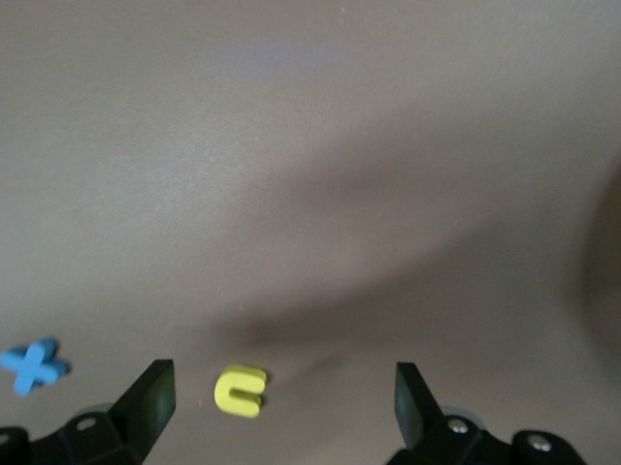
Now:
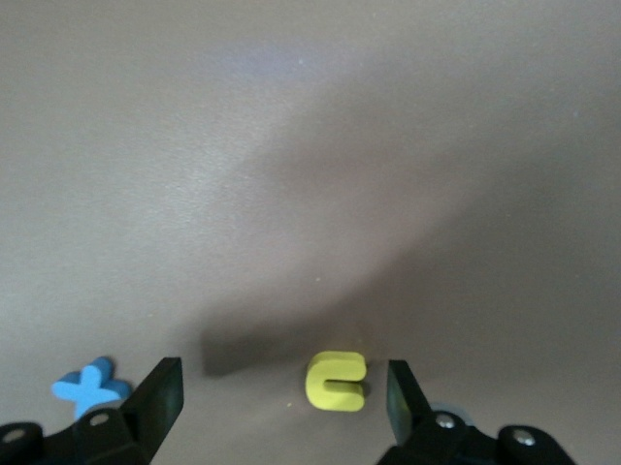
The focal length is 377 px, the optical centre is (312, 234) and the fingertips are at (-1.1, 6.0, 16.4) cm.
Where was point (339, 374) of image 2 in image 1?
[243, 385]
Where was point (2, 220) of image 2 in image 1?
out of view
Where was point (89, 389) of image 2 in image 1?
[32, 365]
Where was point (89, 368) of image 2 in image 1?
[35, 346]
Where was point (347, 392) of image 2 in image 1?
[247, 401]
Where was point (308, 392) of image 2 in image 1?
[216, 396]
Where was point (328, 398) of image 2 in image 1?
[231, 404]
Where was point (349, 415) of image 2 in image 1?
[246, 420]
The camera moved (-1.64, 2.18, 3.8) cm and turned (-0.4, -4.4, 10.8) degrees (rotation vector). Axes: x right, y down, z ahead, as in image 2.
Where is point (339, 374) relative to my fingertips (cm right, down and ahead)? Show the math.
Match in image 1: (243, 385)
Lens distortion: small
Corrected for the turn = (243, 385) rotated by (0.4, 4.4, -10.8) degrees = (301, 388)
Disparity in x = 301 - 339 = -38 px
Pixels from centre = 301 - 312 = -11 px
Depth = (focal length · move right - pixels from centre · move ahead) / disparity = (377 · (-1.64) - (-11) · 3.8) / (-38) = (-618.28 - (-41.8)) / (-38) = -576.48 / (-38) = 15.2 cm
Right of the camera = (x - centre x) · depth / focal length = (339 - 312) · 15.2 / 377 = 1.1 cm
Down from the camera = (y - centre y) · depth / focal length = (374 - 234) · 15.2 / 377 = 5.6 cm
From the fingertips = (right, down, depth) - fingertips = (1.1, 5.6, 15.2) - (-1.1, 6.0, 16.4) = (2.2, -0.4, -1.2) cm
Between the fingers? maybe
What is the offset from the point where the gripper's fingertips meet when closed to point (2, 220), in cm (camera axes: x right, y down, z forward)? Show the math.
Match in image 1: out of view, so can't triangulate
Depth by eye ≈ 15.8 cm
Right of the camera ≈ -13.2 cm
Down from the camera ≈ -0.6 cm
From the fingertips = (right, down, depth) - fingertips = (-13.2, -0.6, 15.8) - (-1.1, 6.0, 16.4) = (-12.1, -6.6, -0.6) cm
Between the fingers? no
